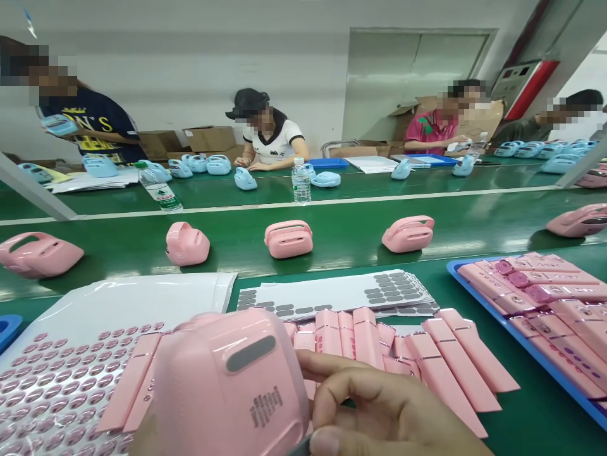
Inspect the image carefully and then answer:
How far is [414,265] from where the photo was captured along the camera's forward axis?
48.7 cm

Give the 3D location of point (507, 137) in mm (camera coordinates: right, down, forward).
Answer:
(1658, -972, 1531)

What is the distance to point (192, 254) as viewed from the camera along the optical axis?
459 mm

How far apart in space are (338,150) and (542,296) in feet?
6.836

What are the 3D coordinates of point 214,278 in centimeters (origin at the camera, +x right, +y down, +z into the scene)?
(-18.7, 14.0, 41.9)

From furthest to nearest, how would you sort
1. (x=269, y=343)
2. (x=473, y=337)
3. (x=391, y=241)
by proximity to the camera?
(x=391, y=241) > (x=473, y=337) > (x=269, y=343)

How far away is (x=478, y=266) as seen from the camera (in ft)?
1.220

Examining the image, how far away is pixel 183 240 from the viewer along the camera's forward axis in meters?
0.451

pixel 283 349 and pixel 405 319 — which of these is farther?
pixel 405 319

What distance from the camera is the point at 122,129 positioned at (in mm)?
1192

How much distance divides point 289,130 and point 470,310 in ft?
4.384

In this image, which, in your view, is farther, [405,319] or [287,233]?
[287,233]

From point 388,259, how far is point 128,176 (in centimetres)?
142.5

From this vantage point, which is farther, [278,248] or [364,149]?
[364,149]

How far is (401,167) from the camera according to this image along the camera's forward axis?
0.946 meters

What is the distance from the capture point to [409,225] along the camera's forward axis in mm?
449

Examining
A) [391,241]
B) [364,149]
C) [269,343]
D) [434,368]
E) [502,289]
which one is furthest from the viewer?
[364,149]

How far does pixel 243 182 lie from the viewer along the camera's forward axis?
0.896m

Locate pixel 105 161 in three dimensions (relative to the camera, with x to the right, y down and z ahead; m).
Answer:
(-1.055, -0.465, 1.102)

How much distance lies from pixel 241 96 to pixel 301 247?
1.126 metres

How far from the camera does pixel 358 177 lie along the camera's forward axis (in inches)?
38.26

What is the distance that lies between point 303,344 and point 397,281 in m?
0.233

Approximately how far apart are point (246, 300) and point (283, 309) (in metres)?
0.072
